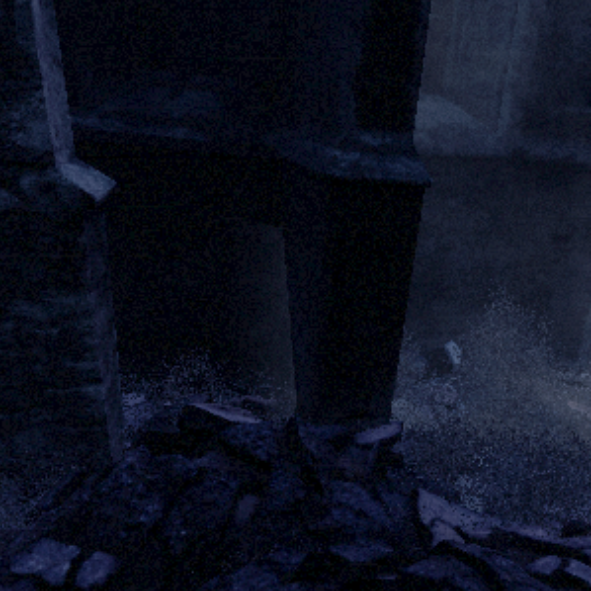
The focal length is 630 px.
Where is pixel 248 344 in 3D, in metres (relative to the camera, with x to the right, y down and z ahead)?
(-0.41, 0.47, 5.69)

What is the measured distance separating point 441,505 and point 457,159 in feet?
11.3

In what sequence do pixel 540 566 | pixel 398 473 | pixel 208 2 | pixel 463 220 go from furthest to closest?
pixel 463 220, pixel 208 2, pixel 398 473, pixel 540 566

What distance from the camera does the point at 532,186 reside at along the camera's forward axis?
6.56 m

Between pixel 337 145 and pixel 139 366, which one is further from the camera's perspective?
pixel 139 366

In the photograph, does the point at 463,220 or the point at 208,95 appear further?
the point at 463,220

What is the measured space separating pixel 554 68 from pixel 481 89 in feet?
2.39

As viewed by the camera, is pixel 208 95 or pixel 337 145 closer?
pixel 337 145

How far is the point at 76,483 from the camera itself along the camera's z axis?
4006 millimetres

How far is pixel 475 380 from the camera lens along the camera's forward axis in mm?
6013

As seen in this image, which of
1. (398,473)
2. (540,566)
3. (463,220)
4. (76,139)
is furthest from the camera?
(463,220)

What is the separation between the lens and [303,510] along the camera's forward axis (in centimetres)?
356

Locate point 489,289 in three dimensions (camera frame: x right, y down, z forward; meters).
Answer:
(2.10, -0.04, 6.75)

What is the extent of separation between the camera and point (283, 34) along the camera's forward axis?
540cm

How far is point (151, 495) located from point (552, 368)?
13.8 feet

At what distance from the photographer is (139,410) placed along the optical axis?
534cm

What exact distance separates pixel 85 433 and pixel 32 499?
531mm

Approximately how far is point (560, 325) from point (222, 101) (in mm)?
4109

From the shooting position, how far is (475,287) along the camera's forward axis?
6703 mm

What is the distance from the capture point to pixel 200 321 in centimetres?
567

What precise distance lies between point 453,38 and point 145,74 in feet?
9.71

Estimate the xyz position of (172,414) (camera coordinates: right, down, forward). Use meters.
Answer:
(-0.99, 0.99, 5.17)

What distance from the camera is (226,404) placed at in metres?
5.22
